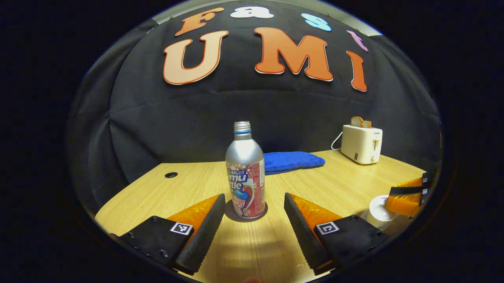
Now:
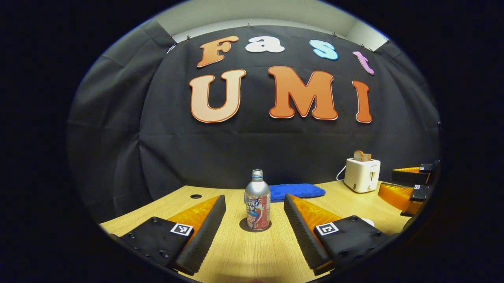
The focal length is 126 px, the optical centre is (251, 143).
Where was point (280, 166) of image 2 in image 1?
[270, 131]
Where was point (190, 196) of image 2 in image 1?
[165, 175]
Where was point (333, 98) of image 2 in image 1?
[327, 61]
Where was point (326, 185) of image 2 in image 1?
[323, 154]
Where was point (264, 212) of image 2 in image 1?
[257, 191]
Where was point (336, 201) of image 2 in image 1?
[338, 173]
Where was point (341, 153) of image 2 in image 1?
[336, 119]
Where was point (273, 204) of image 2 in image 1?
[268, 178]
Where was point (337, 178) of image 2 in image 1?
[332, 147]
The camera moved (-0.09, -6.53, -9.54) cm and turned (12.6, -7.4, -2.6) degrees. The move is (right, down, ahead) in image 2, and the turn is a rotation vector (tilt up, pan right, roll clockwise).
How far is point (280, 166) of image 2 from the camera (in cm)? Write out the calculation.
Same point in image 1: (270, 131)
Lens distortion: small
With the camera's turn undone = (270, 131) rotated by (-12.6, 7.4, 2.6) degrees = (287, 160)
Shift in x = 287 - 280 = 7 px, too small to triangulate
Depth ~ 57.7 cm
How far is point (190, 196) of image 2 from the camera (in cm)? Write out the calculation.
Same point in image 1: (165, 175)
Lens distortion: too large to triangulate
Depth ~ 46.7 cm
